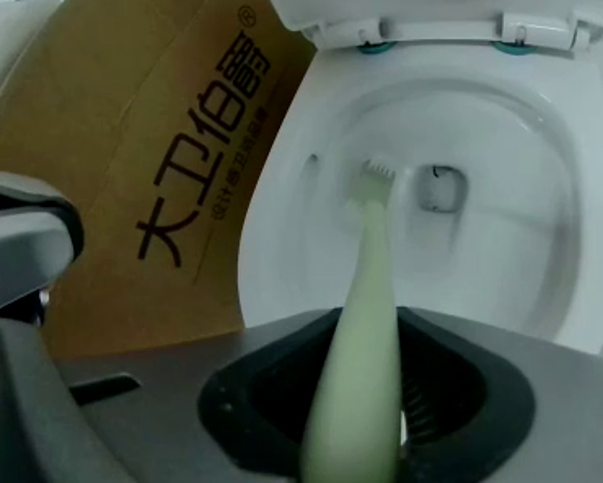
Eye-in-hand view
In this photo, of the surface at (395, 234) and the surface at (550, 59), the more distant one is the surface at (395, 234).
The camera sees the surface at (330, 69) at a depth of 27.2 cm.
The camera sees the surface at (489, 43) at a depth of 15.9 cm.
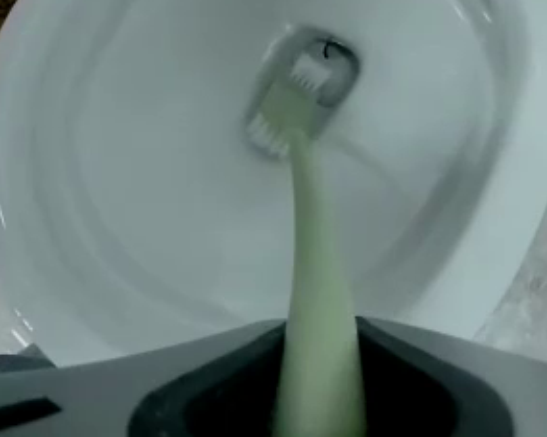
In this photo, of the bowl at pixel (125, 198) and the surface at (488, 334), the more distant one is the surface at (488, 334).
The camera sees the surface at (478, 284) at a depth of 12.2 cm.
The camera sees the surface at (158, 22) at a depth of 22.3 cm.
